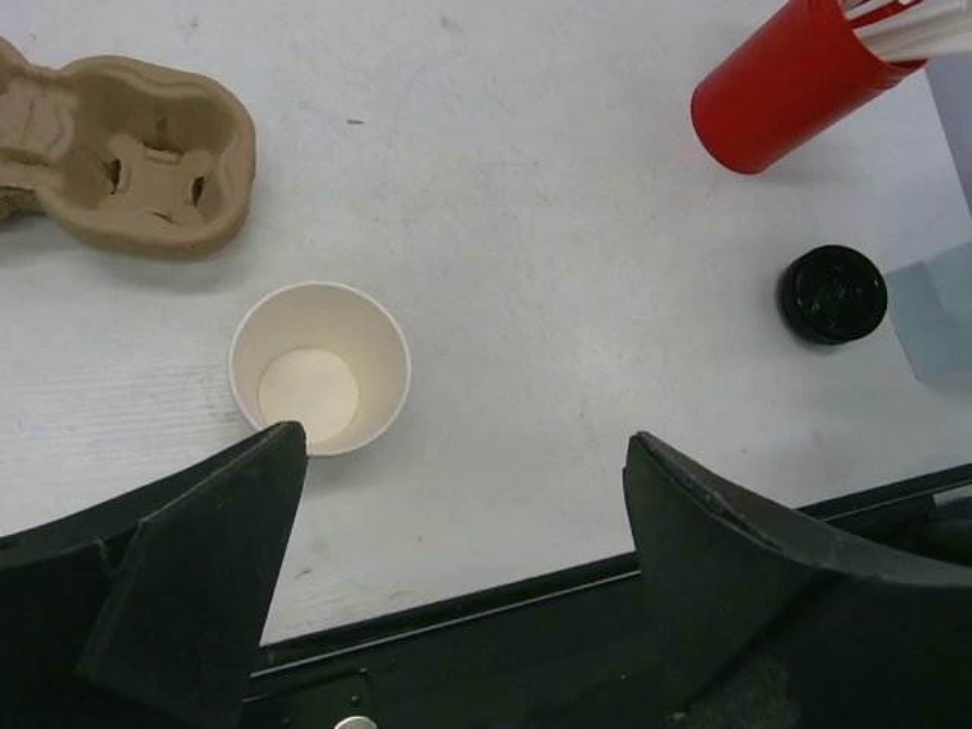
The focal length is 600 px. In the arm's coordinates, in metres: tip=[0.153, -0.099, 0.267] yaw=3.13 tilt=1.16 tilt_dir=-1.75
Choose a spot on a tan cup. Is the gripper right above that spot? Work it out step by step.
Tan cup: at (321, 369)
Going straight down, the gripper lands at: (332, 487)
Offset right in the image: about -0.013 m
Offset up in the image: about 0.077 m
Image right, in the arm's axes = (cos(yaw), sin(yaw)) = (cos(3.13), sin(3.13)) = (-1.000, 0.012)
Image up, in the arm's axes = (-sin(yaw), cos(yaw)) = (-0.012, -1.000)
Move = offset right * image right + offset up * image up = -0.013 * (-1.000, 0.012) + 0.077 * (-0.012, -1.000) = (0.012, -0.077) m
New position = tip + move = (0.153, -0.099) + (0.012, -0.077) = (0.165, -0.176) m
Length of the move = sqrt(0.012^2 + (-0.077)^2) = 0.078 m
Lined up (within 0.02 m)? 0.078 >= 0.02, so no
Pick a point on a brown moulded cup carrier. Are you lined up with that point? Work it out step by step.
Brown moulded cup carrier: at (138, 152)
Going straight down, the gripper lands at: (332, 487)
Offset right in the image: about -0.133 m
Offset up in the image: about 0.192 m
Image right, in the arm's axes = (cos(yaw), sin(yaw)) = (cos(3.13), sin(3.13)) = (-1.000, 0.012)
Image up, in the arm's axes = (-sin(yaw), cos(yaw)) = (-0.012, -1.000)
Move = offset right * image right + offset up * image up = -0.133 * (-1.000, 0.012) + 0.192 * (-0.012, -1.000) = (0.131, -0.194) m
New position = tip + move = (0.153, -0.099) + (0.131, -0.194) = (0.284, -0.293) m
Length of the move = sqrt(0.131^2 + (-0.194)^2) = 0.234 m
Lined up (within 0.02 m)? 0.234 >= 0.02, so no
